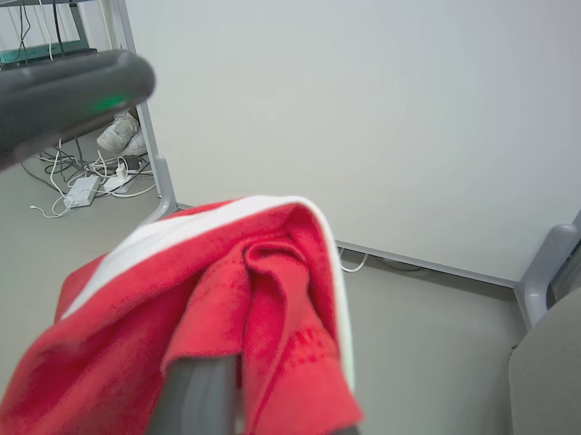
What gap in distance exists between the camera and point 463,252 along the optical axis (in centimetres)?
69.0

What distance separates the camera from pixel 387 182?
65.6cm

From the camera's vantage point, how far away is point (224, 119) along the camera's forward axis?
699mm

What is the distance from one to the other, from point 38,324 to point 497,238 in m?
1.036

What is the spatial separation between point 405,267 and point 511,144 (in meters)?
0.389

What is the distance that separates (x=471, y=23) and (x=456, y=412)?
642 millimetres

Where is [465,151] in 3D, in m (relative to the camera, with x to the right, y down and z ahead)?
(0.320, -0.123, 0.575)

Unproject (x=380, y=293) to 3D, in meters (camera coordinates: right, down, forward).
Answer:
(0.218, 0.186, 0.749)

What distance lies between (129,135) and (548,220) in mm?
1550

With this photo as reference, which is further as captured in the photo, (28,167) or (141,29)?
(28,167)

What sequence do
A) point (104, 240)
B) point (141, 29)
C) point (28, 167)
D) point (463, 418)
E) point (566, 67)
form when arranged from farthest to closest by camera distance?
point (28, 167), point (104, 240), point (141, 29), point (463, 418), point (566, 67)

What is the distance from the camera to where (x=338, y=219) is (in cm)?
74.9

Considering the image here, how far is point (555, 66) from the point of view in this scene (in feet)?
1.536

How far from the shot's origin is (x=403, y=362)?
60.6cm

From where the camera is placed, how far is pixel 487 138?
0.553 meters

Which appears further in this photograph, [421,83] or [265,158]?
[265,158]

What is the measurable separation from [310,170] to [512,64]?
1.279 feet

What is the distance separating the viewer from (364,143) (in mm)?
626

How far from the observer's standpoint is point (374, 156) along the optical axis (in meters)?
0.634

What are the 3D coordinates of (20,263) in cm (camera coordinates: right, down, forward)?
(-80.4, 13.9, 77.5)

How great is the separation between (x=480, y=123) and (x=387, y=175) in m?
0.181

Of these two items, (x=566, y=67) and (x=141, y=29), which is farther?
(x=141, y=29)

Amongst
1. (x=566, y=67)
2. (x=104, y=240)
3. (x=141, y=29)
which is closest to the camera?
(x=566, y=67)
